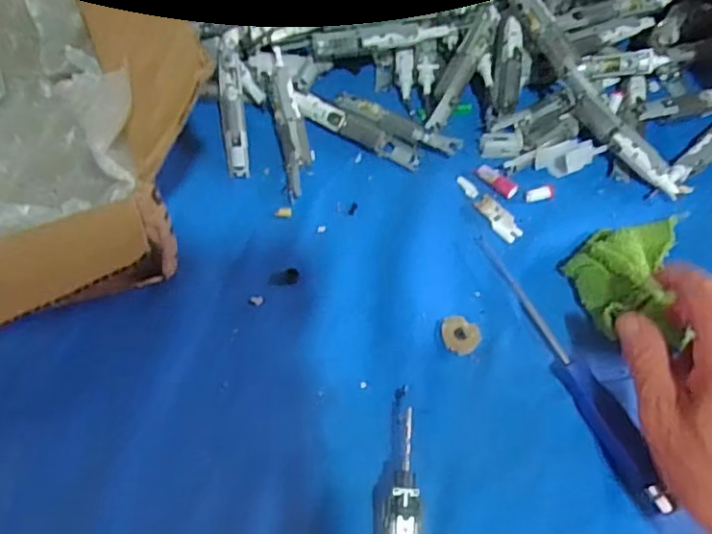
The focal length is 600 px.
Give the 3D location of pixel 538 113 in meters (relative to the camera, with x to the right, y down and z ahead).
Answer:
(0.143, -0.120, 0.471)

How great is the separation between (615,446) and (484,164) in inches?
8.43

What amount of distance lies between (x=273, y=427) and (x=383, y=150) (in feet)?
0.725

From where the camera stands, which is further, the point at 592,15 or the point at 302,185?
the point at 592,15

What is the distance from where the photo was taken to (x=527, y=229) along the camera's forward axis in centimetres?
42.3

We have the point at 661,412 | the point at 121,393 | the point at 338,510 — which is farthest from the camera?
the point at 121,393

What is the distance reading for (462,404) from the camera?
0.353m

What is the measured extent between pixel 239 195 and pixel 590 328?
25.6 cm

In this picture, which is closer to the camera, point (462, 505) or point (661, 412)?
point (661, 412)

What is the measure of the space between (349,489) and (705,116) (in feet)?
1.314

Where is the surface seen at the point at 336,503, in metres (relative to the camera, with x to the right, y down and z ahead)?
(-0.010, 0.128, 0.326)

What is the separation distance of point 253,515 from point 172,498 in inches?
1.85

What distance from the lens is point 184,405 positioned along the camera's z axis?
0.356 meters

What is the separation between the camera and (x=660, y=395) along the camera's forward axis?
0.960ft

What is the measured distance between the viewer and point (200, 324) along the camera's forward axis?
38.0cm

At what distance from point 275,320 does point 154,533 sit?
13.7 centimetres

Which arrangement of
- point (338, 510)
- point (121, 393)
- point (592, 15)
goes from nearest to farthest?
point (338, 510)
point (121, 393)
point (592, 15)

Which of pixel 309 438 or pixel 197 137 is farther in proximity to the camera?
pixel 197 137

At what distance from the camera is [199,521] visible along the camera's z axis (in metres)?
0.326

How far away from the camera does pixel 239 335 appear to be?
0.376m

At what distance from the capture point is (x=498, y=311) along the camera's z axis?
0.387 m

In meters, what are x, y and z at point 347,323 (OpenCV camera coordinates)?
(-0.006, 0.036, 0.384)

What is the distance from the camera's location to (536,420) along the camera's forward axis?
35.0 centimetres
